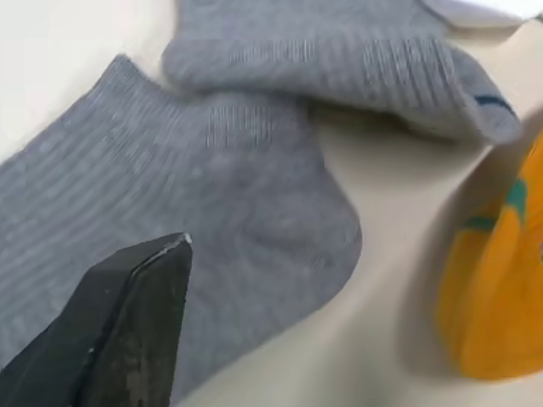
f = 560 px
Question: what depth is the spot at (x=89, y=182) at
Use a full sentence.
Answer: The image puts the spot at (x=89, y=182) at a depth of 0.154 m.

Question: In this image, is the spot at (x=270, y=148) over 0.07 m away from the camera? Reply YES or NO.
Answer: YES

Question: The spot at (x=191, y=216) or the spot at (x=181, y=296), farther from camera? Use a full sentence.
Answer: Comparing how far the spot at (x=191, y=216) and the spot at (x=181, y=296) are from the camera, the farther is the spot at (x=191, y=216).

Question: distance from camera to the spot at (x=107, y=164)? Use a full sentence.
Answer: Relative to the camera, the spot at (x=107, y=164) sits at a depth of 0.157 m.

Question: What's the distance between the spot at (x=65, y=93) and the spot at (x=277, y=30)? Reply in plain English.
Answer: Straight-line distance, the spot at (x=65, y=93) to the spot at (x=277, y=30): 0.070 m.

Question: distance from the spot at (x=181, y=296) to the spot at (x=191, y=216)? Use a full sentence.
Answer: Taking depth into account, the spot at (x=181, y=296) and the spot at (x=191, y=216) are 0.055 m apart.

